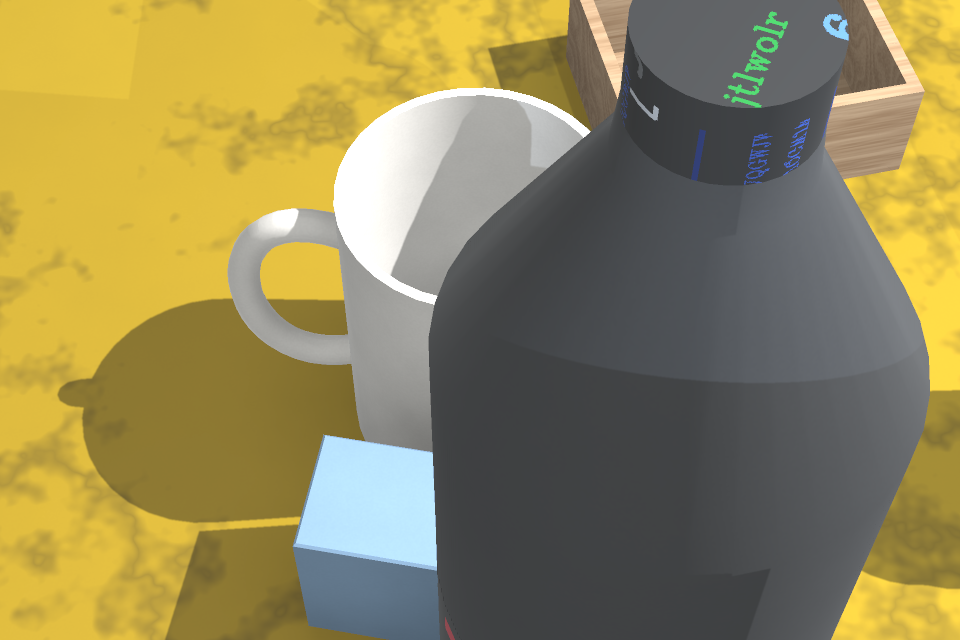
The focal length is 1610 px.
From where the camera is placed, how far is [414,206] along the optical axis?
20.32 inches

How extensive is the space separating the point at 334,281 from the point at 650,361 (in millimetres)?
347

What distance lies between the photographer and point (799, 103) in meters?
0.212

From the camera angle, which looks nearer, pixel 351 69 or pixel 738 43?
pixel 738 43

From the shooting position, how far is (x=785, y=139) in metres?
0.218

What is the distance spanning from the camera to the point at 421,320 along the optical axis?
1.464 ft

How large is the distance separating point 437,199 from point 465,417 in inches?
10.07

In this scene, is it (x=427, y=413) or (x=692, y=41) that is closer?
(x=692, y=41)

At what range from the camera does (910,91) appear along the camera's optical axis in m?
0.575

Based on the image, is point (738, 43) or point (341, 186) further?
point (341, 186)

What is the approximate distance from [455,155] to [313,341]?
0.079 metres

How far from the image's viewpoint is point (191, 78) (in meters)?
0.636

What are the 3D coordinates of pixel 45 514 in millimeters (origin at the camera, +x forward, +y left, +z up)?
(525, 142, -63)

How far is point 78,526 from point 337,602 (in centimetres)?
9.8

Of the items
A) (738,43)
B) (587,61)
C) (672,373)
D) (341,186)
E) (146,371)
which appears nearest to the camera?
(738,43)

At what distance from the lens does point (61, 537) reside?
1.708 feet

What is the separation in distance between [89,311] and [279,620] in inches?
5.53

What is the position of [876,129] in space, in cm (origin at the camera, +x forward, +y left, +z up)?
(58.7, -14.5, 6.9)

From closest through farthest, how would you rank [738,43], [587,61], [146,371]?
[738,43], [146,371], [587,61]

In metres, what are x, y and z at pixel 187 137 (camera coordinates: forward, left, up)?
(0.618, 0.112, 0.070)

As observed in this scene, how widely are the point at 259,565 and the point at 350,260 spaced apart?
11.9 cm

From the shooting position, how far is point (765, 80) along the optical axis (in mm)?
213

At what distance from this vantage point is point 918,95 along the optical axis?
57.6cm
